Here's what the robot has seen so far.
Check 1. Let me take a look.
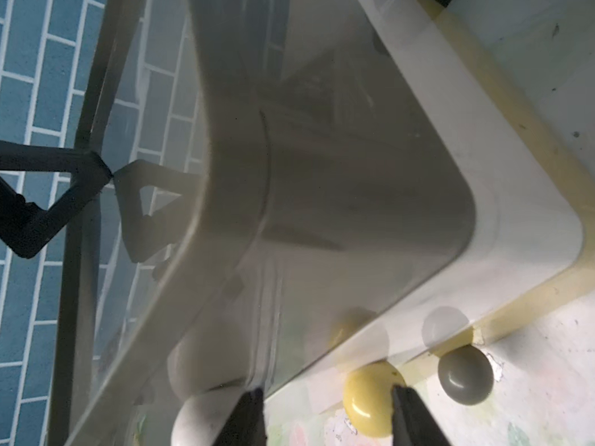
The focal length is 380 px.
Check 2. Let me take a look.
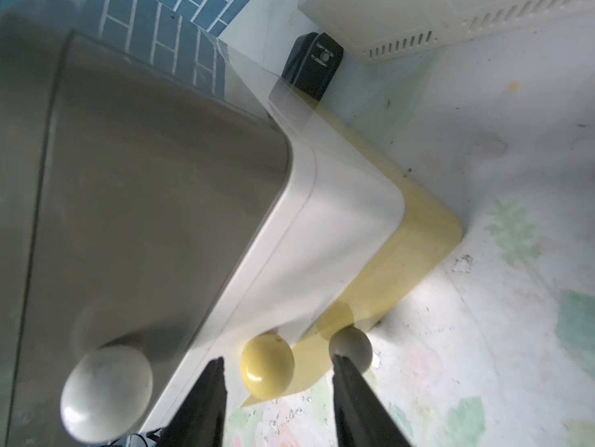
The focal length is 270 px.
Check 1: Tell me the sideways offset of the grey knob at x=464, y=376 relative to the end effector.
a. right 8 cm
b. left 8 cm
a
